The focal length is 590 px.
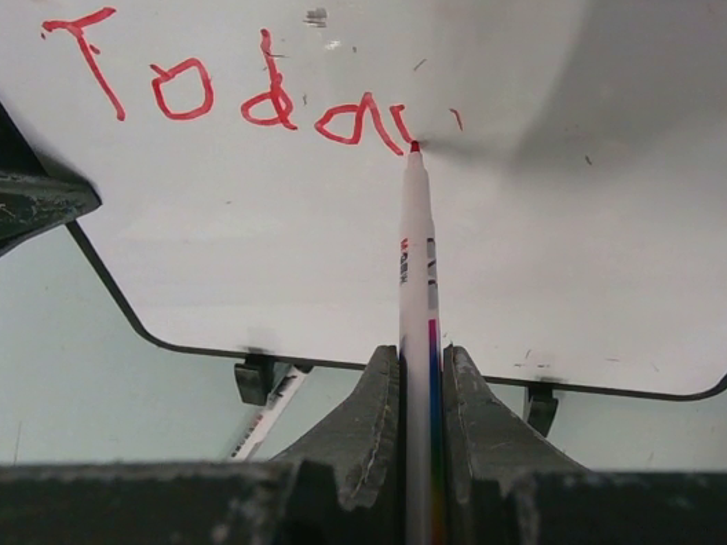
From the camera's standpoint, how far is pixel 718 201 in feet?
0.583

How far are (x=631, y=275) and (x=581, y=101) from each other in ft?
0.263

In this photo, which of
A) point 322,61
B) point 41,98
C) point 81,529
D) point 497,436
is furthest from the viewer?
point 41,98

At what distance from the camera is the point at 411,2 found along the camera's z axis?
0.152 m

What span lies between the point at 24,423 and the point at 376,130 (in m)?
0.300

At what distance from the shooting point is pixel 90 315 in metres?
0.356

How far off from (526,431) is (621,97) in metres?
0.112

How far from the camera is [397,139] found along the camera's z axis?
0.615 ft

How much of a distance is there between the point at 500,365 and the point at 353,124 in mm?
146

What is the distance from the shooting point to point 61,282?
1.171 feet

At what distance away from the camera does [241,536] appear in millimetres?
35

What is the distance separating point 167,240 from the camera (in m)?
0.251

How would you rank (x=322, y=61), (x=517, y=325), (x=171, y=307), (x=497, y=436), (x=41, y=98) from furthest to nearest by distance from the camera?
1. (x=171, y=307)
2. (x=517, y=325)
3. (x=41, y=98)
4. (x=322, y=61)
5. (x=497, y=436)

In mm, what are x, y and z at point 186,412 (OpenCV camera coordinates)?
(-100, 80, 349)

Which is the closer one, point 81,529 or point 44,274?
point 81,529

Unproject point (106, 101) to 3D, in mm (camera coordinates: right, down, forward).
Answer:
(-81, -55, 200)

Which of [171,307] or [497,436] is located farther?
[171,307]

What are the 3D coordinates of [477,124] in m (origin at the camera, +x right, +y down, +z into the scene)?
(0.034, -0.044, 0.176)

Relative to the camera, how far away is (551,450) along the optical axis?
0.081 meters

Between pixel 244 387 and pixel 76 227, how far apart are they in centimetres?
11.3

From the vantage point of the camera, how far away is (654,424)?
0.995ft

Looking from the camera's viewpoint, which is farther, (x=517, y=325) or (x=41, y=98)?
(x=517, y=325)

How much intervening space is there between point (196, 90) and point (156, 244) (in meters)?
0.086
